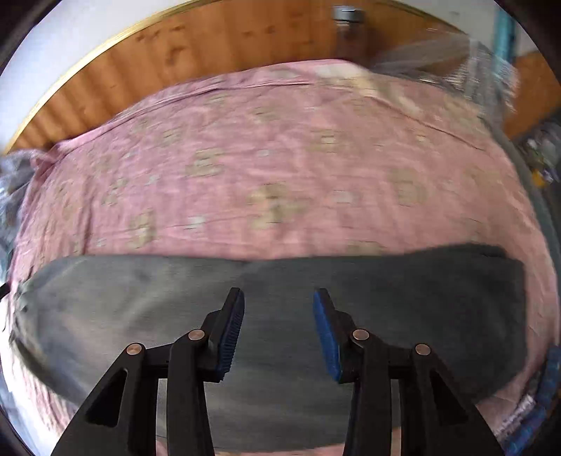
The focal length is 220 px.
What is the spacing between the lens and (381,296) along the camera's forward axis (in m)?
0.181

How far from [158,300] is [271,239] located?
129 millimetres

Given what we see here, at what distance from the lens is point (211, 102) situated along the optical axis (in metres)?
0.313

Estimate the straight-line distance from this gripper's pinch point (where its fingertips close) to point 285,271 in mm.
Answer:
66

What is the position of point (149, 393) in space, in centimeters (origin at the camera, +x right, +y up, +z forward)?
(-4.6, -5.5, 5.2)

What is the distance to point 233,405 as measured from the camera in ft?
0.475

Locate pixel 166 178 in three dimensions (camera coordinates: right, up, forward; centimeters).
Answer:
(-14.3, 7.9, 24.5)

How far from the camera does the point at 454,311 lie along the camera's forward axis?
0.549ft

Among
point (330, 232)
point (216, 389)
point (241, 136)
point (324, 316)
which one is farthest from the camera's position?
point (241, 136)

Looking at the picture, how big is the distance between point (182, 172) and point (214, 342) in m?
0.234

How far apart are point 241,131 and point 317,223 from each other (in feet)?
0.568

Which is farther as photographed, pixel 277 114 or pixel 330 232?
pixel 277 114

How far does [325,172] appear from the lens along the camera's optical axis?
9.40 inches

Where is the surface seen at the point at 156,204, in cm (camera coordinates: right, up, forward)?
(-14.5, 4.2, 22.8)

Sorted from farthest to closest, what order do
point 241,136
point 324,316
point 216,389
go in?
1. point 241,136
2. point 216,389
3. point 324,316

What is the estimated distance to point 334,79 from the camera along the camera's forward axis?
31.1cm

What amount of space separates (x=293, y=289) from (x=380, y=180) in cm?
16.6

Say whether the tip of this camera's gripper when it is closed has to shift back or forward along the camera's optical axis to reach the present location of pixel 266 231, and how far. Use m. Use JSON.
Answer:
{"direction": "forward", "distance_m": 0.081}

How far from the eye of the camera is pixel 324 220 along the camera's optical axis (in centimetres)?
21.4

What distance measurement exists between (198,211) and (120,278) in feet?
0.393

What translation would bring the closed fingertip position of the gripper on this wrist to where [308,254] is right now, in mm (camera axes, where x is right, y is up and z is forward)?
(28, 22, 71)

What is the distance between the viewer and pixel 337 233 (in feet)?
0.683

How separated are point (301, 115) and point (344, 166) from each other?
11.7cm

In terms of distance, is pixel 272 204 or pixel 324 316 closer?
pixel 324 316

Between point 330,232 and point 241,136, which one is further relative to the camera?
point 241,136

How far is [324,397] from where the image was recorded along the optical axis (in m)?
0.147

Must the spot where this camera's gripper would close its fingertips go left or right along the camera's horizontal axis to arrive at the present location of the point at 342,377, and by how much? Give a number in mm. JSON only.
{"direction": "right", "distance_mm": 22}
